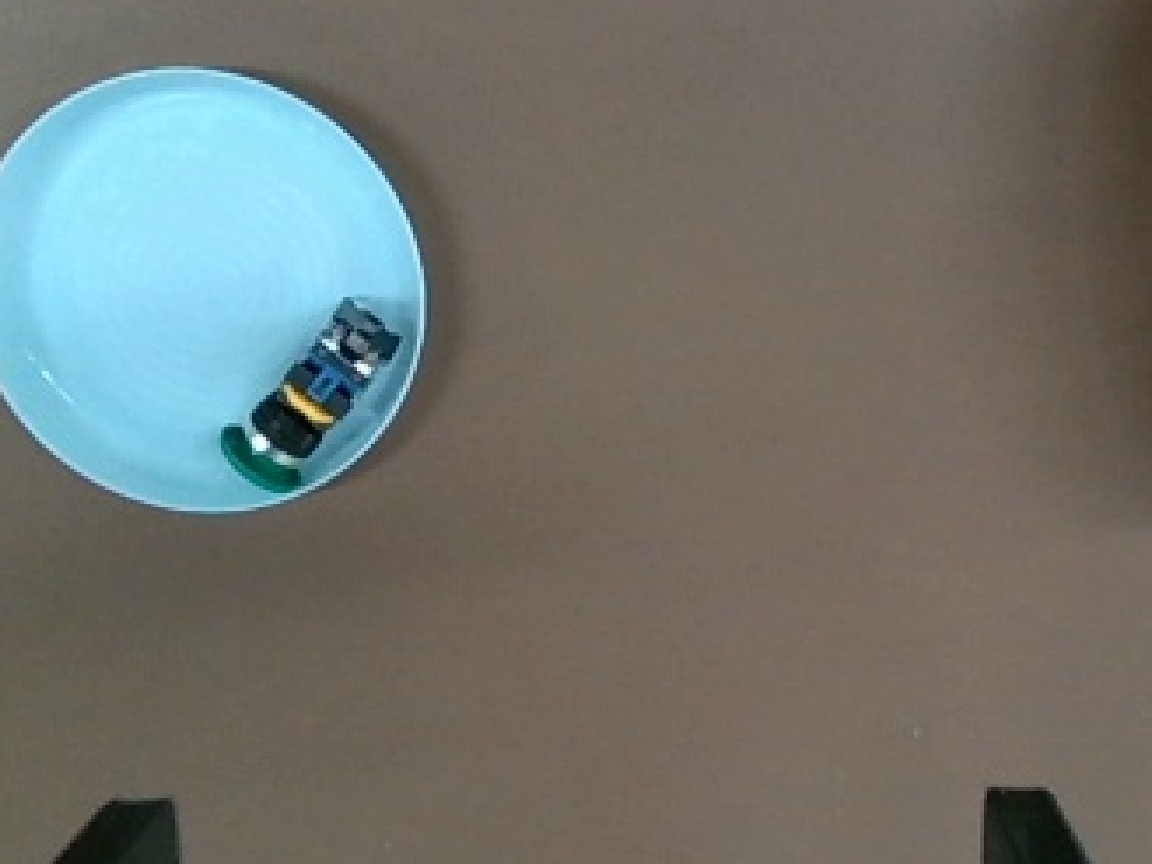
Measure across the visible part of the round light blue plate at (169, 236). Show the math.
True size: about 18.3 cm
Edges: (197, 71), (197, 508)
Size in the image = 508 - 71 = 437 px
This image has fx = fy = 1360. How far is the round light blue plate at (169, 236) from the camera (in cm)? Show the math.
Depth = focal length * true size / size in the image = 1360 * 18.3 / 437 = 57.0 cm
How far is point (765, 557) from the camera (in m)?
0.599
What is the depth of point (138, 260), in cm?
56.6
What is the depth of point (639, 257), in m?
0.570
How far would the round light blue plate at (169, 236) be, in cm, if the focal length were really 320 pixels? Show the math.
Depth = focal length * true size / size in the image = 320 * 18.3 / 437 = 13.4 cm
